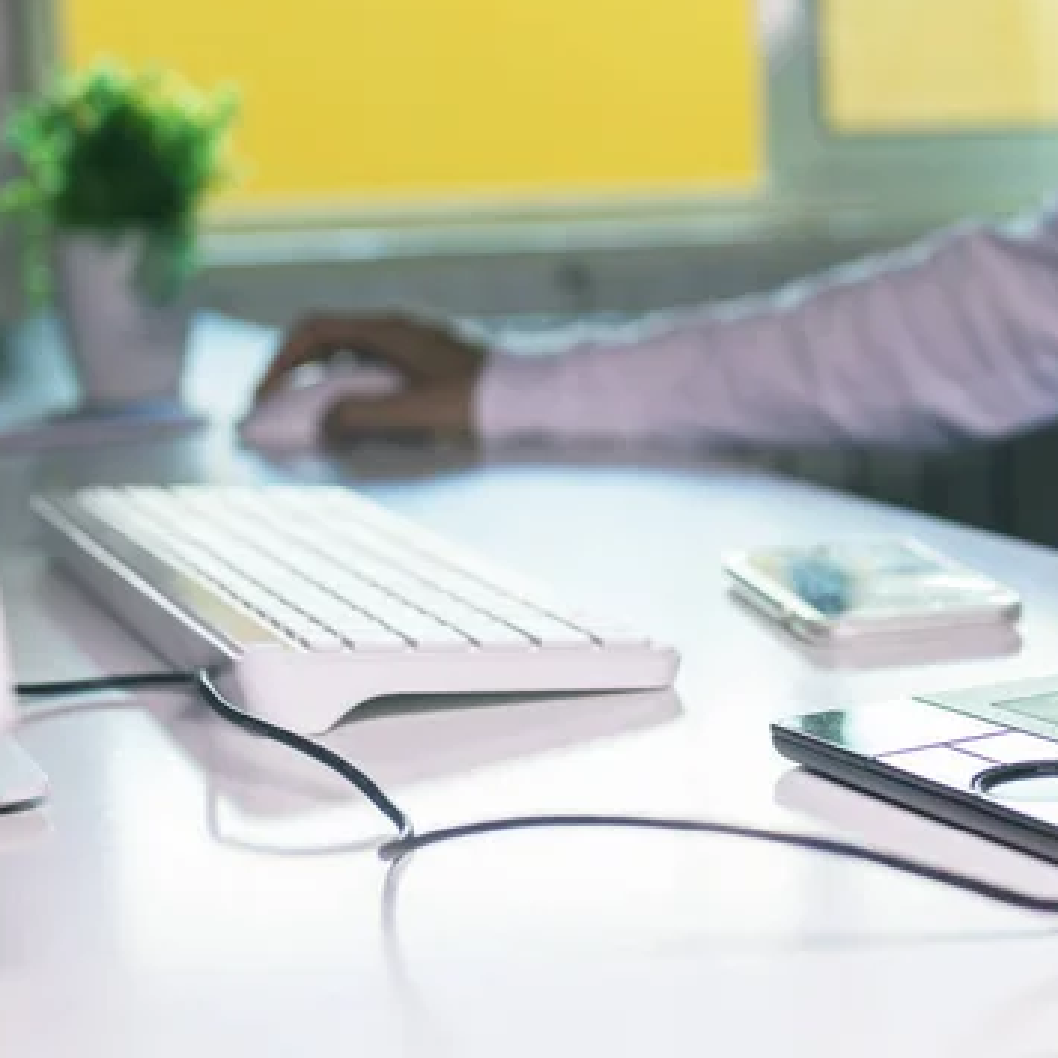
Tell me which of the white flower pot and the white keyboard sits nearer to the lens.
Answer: the white keyboard
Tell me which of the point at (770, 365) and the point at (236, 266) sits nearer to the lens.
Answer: the point at (770, 365)
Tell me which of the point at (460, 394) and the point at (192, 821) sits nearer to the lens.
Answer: the point at (192, 821)
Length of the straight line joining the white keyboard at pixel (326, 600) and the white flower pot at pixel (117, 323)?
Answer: 68 centimeters
